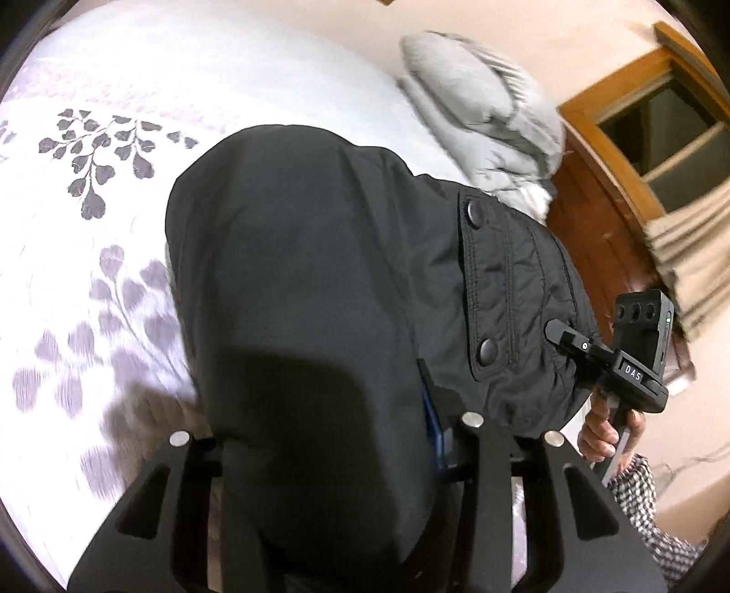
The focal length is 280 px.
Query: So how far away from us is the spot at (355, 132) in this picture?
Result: Close to 45.2 centimeters.
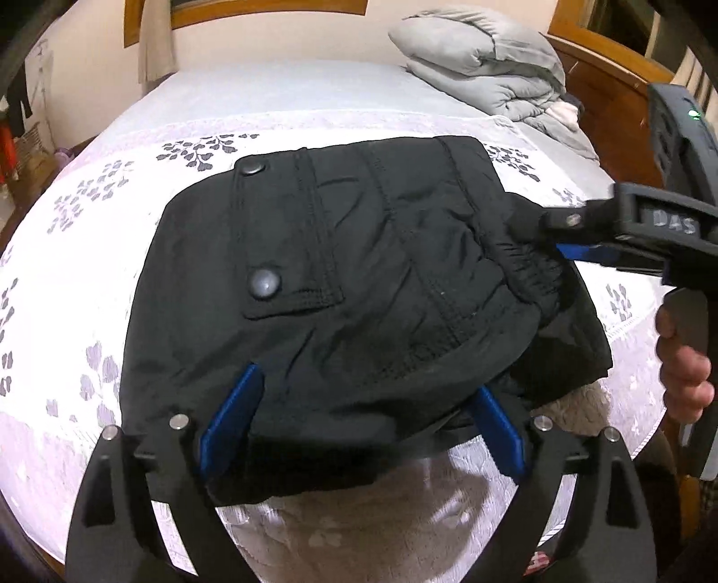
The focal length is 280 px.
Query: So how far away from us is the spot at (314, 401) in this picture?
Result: Close to 11.5 centimeters.
